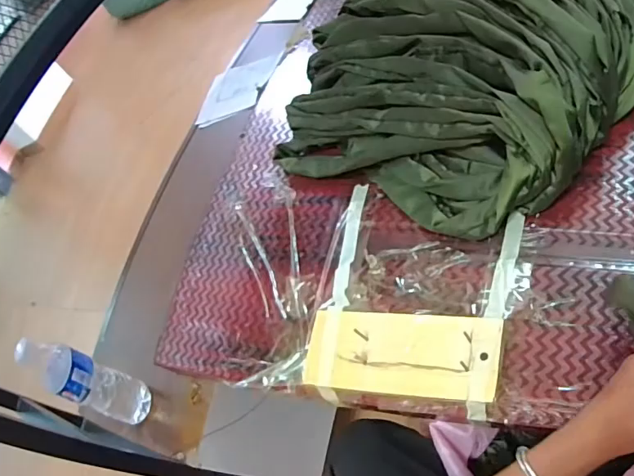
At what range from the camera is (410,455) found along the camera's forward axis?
1.769ft

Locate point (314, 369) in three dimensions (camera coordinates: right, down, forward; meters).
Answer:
(-0.005, 0.132, 0.509)

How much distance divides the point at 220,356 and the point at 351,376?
0.634 feet

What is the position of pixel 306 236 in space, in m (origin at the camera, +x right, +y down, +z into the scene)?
(-0.014, -0.002, 0.631)

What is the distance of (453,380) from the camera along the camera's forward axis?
43.9 centimetres

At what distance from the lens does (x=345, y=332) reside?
1.664 feet

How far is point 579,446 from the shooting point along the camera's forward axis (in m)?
0.30

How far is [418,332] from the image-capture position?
1.563 feet

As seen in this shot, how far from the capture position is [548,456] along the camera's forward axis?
1.016 feet

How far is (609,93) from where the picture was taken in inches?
17.88

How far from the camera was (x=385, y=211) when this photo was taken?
0.59 metres

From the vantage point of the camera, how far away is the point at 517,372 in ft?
1.41

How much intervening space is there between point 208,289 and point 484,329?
0.38 meters

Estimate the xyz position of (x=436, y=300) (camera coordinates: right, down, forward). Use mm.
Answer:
(122, 64, 504)

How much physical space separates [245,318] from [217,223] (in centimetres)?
16.9
